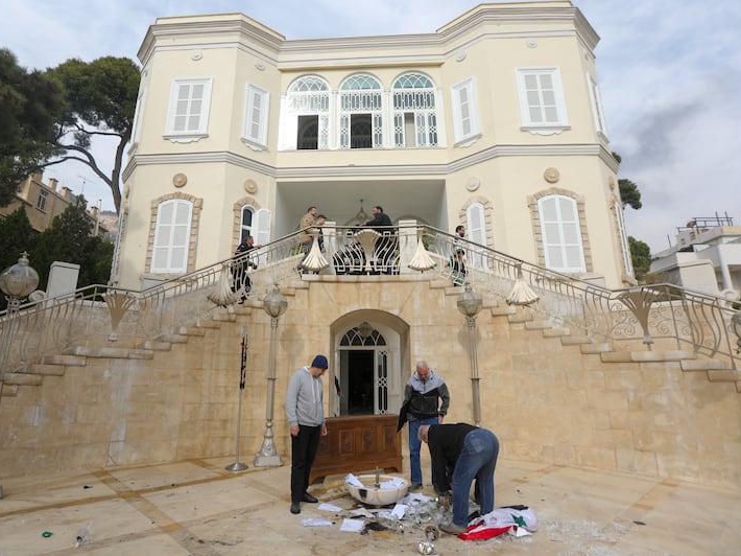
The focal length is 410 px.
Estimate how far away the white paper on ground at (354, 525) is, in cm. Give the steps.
Edges: (340, 524), (365, 526)
True size ≈ 24.7 cm
Size in pixels = √((365 - 340)² + (526 - 524)²) = 25 px
Distance = focal length × true size / size in pixels = 410 × 24.7 / 25 = 405.1 cm
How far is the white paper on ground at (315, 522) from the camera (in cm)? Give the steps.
Edges: (302, 522), (332, 523)
True size ≈ 32.0 cm
Size in pixels = √((332 - 302)² + (523 - 522)²) = 30 px
Distance = focal length × true size / size in pixels = 410 × 32.0 / 30 = 437.3 cm
